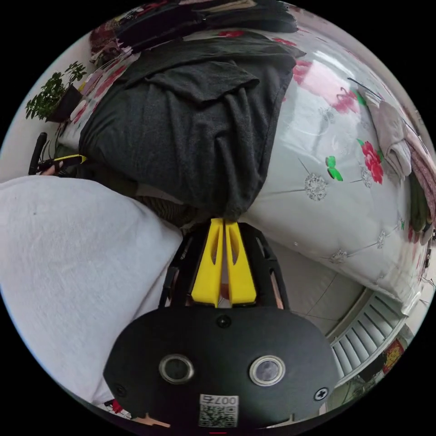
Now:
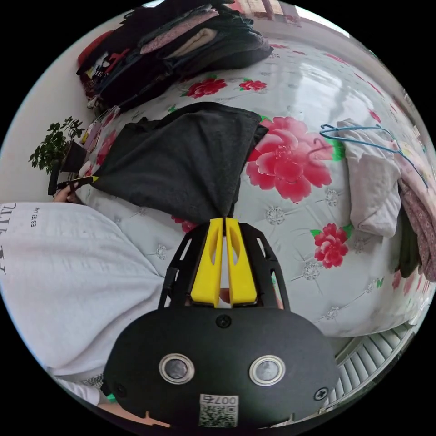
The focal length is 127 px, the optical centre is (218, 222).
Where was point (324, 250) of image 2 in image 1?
[369, 162]
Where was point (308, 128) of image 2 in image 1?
[336, 78]
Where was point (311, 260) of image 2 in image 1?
[363, 166]
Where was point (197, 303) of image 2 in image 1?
on the gripper
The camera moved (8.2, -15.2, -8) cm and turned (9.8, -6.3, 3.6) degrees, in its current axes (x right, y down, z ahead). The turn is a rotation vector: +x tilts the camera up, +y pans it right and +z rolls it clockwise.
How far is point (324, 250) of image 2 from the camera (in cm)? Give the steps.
In image 1: (369, 162)
Lens distortion: too large to triangulate
Estimated depth: about 17.1 cm
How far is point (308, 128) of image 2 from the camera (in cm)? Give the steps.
In image 1: (336, 78)
Lens distortion: too large to triangulate
Estimated depth: about 18.8 cm
